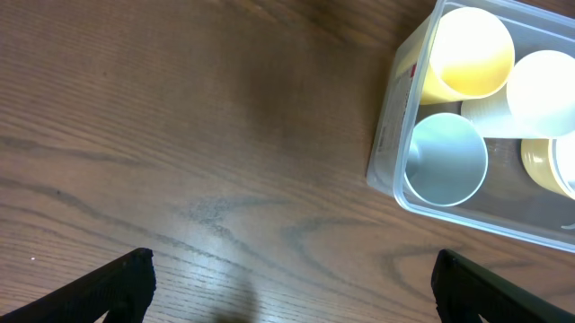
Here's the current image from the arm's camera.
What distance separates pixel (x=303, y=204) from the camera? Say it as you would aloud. three hundred thirteen millimetres
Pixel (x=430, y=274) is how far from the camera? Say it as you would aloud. three hundred thirty millimetres
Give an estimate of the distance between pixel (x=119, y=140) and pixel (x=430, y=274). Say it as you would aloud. three hundred sixty-seven millimetres
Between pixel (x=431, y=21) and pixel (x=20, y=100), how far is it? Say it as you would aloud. three hundred eighty-five millimetres
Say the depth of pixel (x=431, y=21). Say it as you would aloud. two hundred thirty-two millimetres
